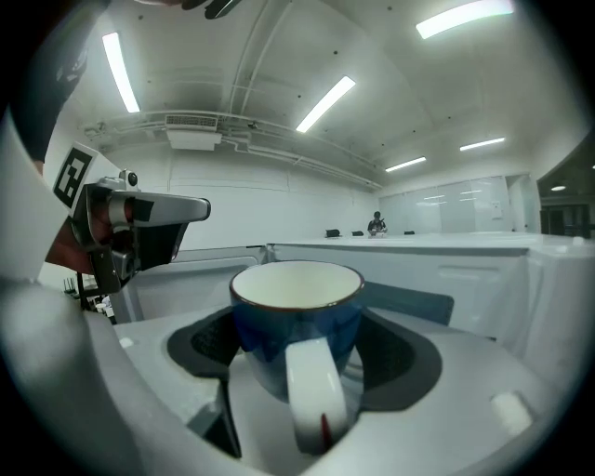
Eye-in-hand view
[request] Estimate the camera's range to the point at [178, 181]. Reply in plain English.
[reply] Somewhere near 2.29 m.
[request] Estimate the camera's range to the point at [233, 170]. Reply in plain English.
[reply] Somewhere near 2.90 m.
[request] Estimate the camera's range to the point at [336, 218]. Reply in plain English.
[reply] Somewhere near 4.43 m.
